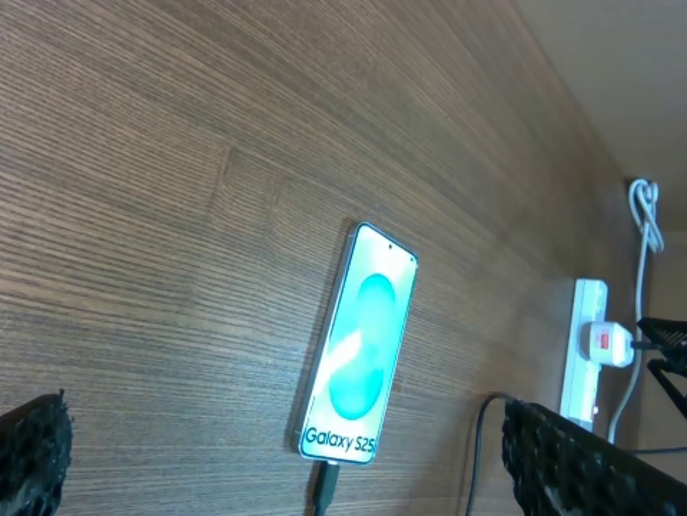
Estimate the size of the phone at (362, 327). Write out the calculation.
Real size ≈ 14.5 cm
Endpoints: (333, 459), (384, 234)
Size in pixels = √((384 − 333)² + (459 − 234)²) = 231 px
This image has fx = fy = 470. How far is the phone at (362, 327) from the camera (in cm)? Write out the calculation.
Distance = focal length × real size ÷ size in pixels = 470 × 14.5 ÷ 231 = 29.5 cm
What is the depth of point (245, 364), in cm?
24.5
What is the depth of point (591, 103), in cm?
58.6
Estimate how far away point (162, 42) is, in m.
0.213
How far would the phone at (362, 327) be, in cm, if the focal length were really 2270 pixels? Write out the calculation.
Distance = focal length × real size ÷ size in pixels = 2270 × 14.5 ÷ 231 = 142.5 cm
